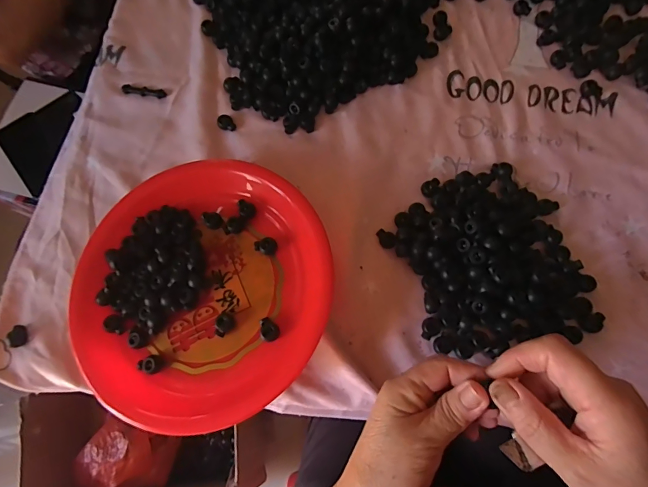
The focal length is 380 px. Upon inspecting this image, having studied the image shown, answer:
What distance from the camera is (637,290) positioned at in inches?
15.32

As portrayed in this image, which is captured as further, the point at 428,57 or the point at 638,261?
the point at 428,57

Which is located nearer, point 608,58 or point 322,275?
point 322,275

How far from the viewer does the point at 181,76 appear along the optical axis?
1.571 feet

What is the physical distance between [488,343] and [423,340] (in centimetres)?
6.3

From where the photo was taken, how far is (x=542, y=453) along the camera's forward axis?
228mm

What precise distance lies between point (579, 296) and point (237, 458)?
57.1cm

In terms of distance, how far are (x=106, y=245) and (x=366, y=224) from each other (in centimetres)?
27.6

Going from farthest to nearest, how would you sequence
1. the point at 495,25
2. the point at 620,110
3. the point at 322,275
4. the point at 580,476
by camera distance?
the point at 495,25, the point at 620,110, the point at 322,275, the point at 580,476

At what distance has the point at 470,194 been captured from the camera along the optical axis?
0.416m

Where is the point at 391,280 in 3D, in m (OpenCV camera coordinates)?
(0.072, 0.039, 0.404)

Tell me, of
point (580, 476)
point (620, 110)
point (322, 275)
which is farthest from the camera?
point (620, 110)

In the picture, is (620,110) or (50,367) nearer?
(50,367)

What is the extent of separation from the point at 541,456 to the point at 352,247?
0.245m

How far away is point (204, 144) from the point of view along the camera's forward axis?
455 millimetres

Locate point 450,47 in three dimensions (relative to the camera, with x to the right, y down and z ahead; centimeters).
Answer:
(15.7, -24.4, 47.6)

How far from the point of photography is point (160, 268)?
386mm

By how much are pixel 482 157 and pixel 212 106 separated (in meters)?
0.326

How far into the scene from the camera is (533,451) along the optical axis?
231 mm

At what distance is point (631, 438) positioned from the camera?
0.206 meters

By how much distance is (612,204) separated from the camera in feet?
1.364

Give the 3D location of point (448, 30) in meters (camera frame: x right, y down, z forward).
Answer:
(0.156, -0.267, 0.479)

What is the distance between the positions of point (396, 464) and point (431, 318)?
163 mm
